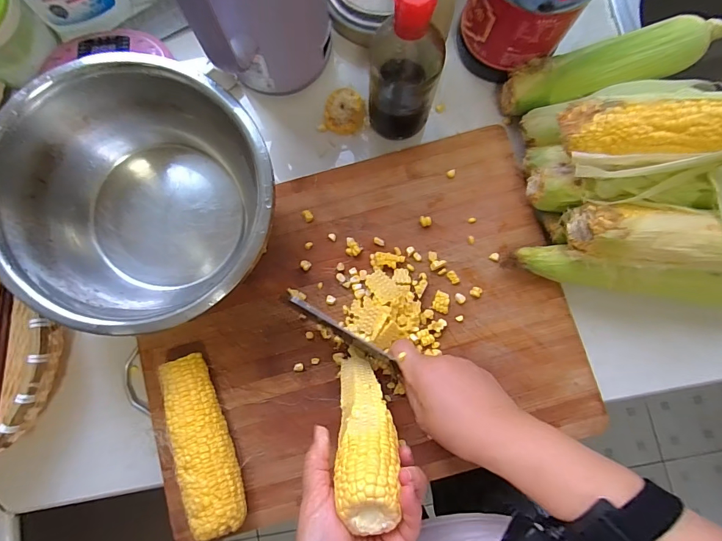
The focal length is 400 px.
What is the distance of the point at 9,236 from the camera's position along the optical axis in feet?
1.10

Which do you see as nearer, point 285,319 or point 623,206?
point 623,206

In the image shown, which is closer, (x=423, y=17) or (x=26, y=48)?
(x=423, y=17)

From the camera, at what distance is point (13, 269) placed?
322mm

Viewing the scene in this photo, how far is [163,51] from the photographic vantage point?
0.47m

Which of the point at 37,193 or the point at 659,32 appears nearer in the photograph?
the point at 37,193

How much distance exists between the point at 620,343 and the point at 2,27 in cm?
74.2

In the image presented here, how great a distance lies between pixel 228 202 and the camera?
441 mm

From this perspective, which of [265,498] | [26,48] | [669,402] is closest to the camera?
[265,498]

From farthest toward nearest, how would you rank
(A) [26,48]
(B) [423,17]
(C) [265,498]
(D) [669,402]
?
(D) [669,402] → (A) [26,48] → (C) [265,498] → (B) [423,17]

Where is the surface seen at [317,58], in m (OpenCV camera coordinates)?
(-0.051, -0.240, 0.450)

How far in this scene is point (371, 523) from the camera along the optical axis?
0.885ft

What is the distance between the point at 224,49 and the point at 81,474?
45.9 cm

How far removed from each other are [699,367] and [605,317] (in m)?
0.11

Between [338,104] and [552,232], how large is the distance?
0.27m

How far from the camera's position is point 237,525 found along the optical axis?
36.0 cm

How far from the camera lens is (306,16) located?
0.39m

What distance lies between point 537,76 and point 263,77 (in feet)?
0.96

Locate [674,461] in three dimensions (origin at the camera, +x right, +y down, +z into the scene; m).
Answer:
(0.861, 0.527, 1.116)

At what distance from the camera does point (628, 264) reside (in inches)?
14.66

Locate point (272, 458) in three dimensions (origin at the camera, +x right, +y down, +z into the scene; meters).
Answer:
(-0.092, 0.195, 0.407)

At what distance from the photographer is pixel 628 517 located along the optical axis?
24.2 centimetres

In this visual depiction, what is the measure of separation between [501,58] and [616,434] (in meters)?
1.11
